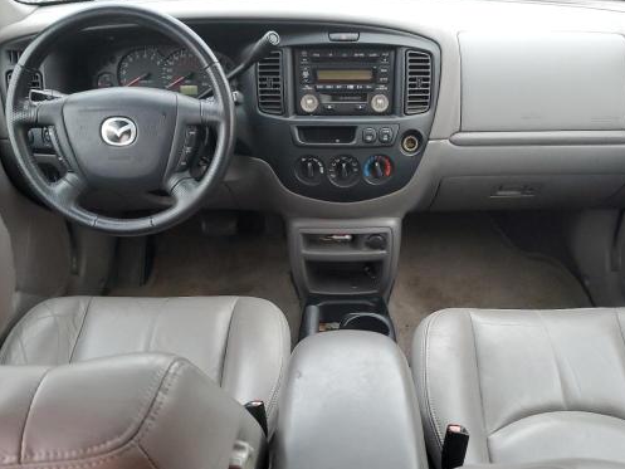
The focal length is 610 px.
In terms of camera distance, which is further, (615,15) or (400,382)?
(615,15)

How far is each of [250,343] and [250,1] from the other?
93 centimetres

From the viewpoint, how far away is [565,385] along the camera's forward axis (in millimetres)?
1320

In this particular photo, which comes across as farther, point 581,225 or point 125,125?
point 581,225

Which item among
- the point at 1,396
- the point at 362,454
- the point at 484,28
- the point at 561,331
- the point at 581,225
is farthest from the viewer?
the point at 581,225

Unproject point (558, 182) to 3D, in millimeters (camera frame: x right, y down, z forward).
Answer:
(764, -160, 1865)

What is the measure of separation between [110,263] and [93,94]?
37.1 inches

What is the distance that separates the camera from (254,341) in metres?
1.43

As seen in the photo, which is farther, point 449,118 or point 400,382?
point 449,118

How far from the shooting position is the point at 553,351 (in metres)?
1.39

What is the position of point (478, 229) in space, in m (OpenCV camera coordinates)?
(0.68, -0.02, 2.46)

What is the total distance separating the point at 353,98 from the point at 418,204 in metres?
0.43

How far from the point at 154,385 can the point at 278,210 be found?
1410 mm

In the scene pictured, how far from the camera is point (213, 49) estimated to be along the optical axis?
1747 mm

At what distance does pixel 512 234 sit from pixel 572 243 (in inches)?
9.6

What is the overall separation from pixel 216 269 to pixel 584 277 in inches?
55.5

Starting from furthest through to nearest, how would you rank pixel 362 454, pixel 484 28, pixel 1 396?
pixel 484 28 → pixel 362 454 → pixel 1 396

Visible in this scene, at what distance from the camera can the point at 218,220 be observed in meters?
2.19

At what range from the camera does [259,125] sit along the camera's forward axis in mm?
1740

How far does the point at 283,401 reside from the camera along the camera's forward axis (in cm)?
91

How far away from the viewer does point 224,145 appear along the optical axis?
1.48 m

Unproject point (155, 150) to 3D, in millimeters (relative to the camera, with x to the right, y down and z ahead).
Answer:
(-382, -205, 1516)

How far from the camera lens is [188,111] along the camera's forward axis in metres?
1.50
